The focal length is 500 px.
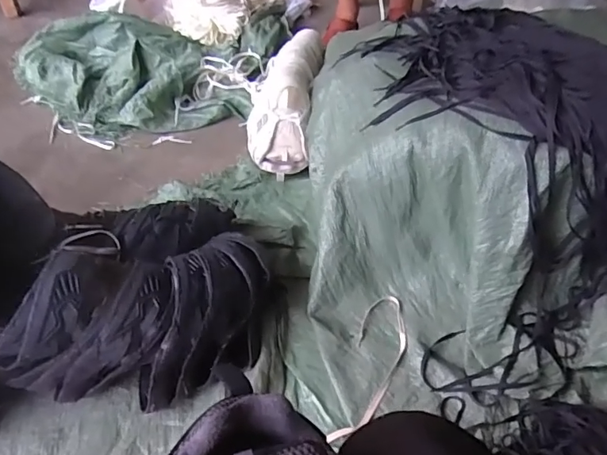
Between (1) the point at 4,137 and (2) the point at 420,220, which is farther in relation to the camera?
(1) the point at 4,137

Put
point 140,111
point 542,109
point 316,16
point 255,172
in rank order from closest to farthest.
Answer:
point 542,109
point 255,172
point 140,111
point 316,16

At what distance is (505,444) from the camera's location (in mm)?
713

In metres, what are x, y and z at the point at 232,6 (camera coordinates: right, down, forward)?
(-0.226, -0.706, 1.603)

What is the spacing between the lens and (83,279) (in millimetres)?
674

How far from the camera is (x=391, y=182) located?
0.830 meters

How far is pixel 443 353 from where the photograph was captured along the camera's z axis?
0.836 meters

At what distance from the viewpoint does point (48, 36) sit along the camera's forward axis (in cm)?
151.8

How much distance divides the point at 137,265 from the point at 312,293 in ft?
0.988

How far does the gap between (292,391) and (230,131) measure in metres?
0.743

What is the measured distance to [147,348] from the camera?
2.343 ft

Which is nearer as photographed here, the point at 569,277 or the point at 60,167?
the point at 569,277

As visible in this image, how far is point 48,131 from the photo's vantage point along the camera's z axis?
1.300 m

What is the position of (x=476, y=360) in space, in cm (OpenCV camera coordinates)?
(28.2, 21.7, 81.7)

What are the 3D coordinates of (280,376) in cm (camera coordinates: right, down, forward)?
(-3.6, 23.7, 79.5)

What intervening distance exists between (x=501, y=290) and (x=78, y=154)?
3.293 ft

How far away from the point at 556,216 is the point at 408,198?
0.226 meters

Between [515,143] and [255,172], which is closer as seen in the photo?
[515,143]

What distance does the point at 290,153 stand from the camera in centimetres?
109.2

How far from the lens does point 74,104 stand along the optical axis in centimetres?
133.5

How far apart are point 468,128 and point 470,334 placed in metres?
0.342

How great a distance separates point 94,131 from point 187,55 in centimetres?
41.5

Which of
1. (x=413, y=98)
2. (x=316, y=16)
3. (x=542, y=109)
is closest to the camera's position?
(x=542, y=109)
